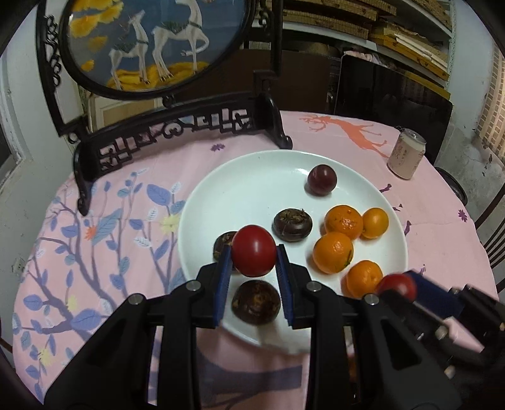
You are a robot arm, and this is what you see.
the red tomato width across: 2.7 cm
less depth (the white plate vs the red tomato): The red tomato
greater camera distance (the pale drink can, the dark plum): The pale drink can
